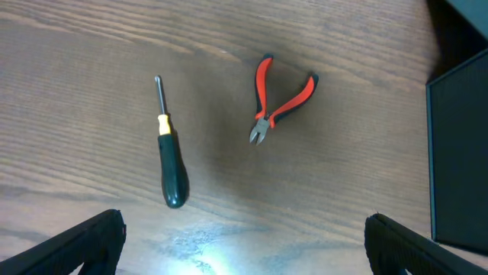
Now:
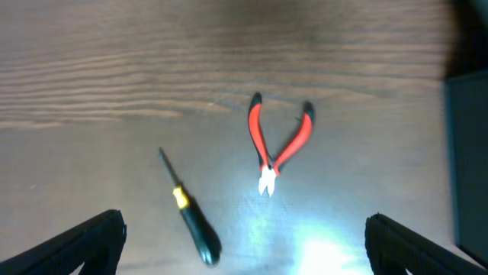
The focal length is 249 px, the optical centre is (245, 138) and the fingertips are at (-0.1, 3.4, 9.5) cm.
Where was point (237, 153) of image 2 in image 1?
[236, 101]
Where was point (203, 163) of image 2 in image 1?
[198, 101]
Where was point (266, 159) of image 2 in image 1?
[265, 108]
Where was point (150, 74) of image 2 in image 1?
[176, 13]
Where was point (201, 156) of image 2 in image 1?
[199, 94]
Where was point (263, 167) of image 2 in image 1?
[260, 115]
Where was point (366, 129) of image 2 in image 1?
[360, 108]
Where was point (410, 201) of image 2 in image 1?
[392, 185]
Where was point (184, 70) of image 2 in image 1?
[209, 19]
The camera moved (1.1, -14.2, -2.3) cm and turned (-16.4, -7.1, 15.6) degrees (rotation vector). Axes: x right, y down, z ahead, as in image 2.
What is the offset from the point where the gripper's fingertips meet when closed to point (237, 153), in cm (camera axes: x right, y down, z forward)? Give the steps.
Same point in image 1: (236, 101)
Lens distortion: small
Without the rotation = (236, 101) rotated by (16.4, 7.1, -15.6) degrees = (246, 23)
Shift in y = 23 - 153 = -130 px
Pixels from centre = 23 - 138 = -115 px
Depth = (focal length * move down - pixels from centre * move ahead) / shift = (249 * (-14.2) - (-115) * (-2.3)) / (-130) = (-3535.8 - 264.5) / (-130) = -3800.3 / (-130) = 29.2 cm
Right of the camera ≈ -1.0 cm
Down from the camera ≈ 1.9 cm
Offset = (right, down, depth) - fingertips = (-1.0, 1.9, 29.2) - (-0.1, 3.4, 9.5) = (-0.9, -1.5, 19.7) cm
Between the fingers? no
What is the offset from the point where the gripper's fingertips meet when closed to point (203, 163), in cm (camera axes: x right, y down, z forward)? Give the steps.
Same point in image 1: (198, 101)
Lens distortion: small
Without the rotation = (198, 101) rotated by (16.4, 7.1, -15.6) degrees = (208, 36)
Shift in y = 36 - 163 = -127 px
Pixels from centre = 36 - 138 = -102 px
Depth = (focal length * move down - pixels from centre * move ahead) / shift = (249 * (-14.2) - (-102) * (-2.3)) / (-127) = (-3535.8 - 234.6) / (-127) = -3770.4 / (-127) = 29.7 cm
Right of the camera = (x - centre x) * depth / focal length = (203 - 245) * 29.7 / 249 = -5.0 cm
Down from the camera = (y - centre y) * depth / focal length = (163 - 138) * 29.7 / 249 = 3.0 cm
Offset = (right, down, depth) - fingertips = (-5.0, 3.0, 29.7) - (-0.1, 3.4, 9.5) = (-4.9, -0.4, 20.2) cm
Between the fingers? no
